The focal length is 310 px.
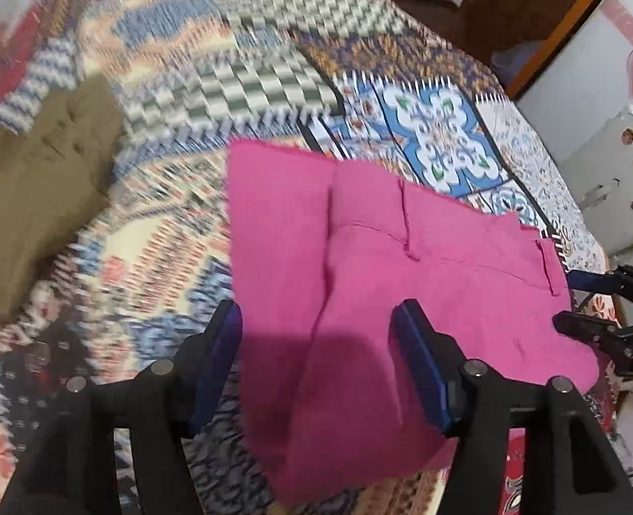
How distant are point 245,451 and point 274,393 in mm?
32

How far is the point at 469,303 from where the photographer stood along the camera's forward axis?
0.496 feet

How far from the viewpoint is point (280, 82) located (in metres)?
0.21

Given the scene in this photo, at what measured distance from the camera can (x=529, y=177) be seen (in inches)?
11.19

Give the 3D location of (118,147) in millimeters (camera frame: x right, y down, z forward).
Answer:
(-142, -75, 182)

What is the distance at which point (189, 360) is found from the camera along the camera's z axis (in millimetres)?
80

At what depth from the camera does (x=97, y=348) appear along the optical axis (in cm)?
12.7

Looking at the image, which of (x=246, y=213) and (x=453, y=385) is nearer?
(x=453, y=385)

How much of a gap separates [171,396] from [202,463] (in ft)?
0.23

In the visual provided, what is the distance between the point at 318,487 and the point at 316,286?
8.8 cm

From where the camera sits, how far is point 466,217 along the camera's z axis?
19.5 centimetres

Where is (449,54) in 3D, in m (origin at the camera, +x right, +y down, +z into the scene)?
(0.192, -0.285, 0.350)

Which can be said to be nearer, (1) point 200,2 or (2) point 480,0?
(1) point 200,2

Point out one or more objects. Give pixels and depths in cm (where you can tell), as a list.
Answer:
- patchwork bedspread (268, 51): 24.1 cm
- white machine (625, 174)

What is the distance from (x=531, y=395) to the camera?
66 millimetres

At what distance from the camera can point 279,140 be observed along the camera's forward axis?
207mm

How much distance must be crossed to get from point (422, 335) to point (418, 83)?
0.30 meters

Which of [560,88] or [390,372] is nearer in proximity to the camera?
[390,372]
